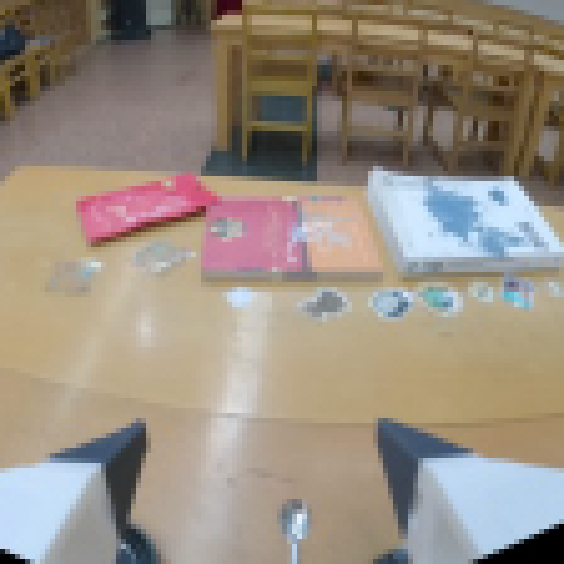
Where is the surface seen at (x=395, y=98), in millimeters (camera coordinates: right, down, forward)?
(598, -925, 2072)

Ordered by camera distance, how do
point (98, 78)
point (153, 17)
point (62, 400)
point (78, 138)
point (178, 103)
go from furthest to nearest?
point (153, 17) → point (98, 78) → point (178, 103) → point (78, 138) → point (62, 400)

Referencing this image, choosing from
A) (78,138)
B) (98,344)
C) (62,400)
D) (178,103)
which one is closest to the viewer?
(62,400)

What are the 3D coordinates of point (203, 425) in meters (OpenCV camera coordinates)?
(-0.070, 0.136, 0.394)

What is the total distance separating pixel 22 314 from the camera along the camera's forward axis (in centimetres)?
46.9

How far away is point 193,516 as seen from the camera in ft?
1.07

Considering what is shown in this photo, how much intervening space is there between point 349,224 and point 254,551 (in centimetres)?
44.7

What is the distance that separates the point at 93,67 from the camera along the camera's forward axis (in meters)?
3.77

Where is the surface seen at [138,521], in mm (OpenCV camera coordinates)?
(-114, 206, 316)

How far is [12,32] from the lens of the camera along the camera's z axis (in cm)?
267.9

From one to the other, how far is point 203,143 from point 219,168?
0.38 m

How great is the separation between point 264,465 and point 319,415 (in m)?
0.07

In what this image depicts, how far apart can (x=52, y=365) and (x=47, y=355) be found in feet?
0.05

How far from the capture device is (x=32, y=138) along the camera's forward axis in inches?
98.44

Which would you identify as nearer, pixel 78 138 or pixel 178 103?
pixel 78 138

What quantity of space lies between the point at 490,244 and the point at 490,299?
0.09 metres

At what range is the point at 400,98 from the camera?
2.06 meters

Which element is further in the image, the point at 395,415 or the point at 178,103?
the point at 178,103

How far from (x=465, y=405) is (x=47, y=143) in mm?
2811

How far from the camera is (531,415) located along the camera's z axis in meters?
0.40

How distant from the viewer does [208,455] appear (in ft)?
1.22

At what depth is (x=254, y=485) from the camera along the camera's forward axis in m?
0.35

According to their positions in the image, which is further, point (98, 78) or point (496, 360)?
point (98, 78)
